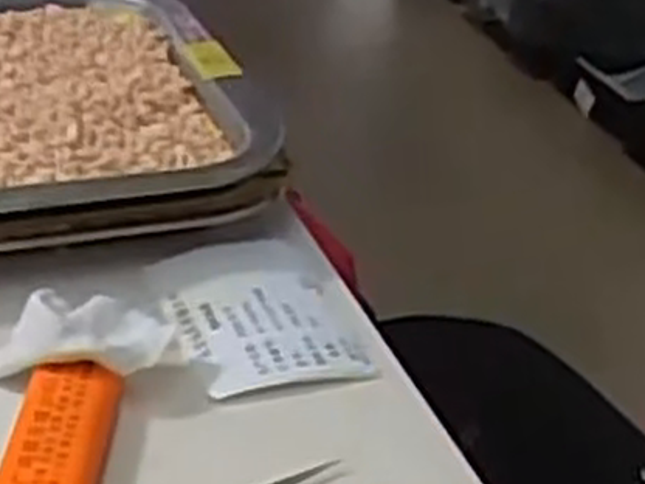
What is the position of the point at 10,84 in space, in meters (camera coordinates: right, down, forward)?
(-0.115, -0.057, 0.440)

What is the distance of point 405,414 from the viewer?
1.109 feet

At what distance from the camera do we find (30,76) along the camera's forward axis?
0.448m

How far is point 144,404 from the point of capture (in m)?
0.334

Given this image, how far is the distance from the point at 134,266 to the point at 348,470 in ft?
0.366

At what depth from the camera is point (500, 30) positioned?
2.854m

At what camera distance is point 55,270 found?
377mm

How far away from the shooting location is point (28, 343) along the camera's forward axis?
12.79 inches

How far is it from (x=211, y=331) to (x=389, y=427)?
65 millimetres

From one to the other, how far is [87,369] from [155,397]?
2.3 centimetres

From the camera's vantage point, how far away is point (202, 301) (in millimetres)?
375

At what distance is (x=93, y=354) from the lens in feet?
1.058

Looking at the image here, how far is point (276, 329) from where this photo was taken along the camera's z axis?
364 millimetres

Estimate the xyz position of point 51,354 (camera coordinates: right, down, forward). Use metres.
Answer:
(-0.073, 0.031, 0.322)

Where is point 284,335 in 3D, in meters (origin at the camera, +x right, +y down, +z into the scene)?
(-0.012, 0.029, 0.362)
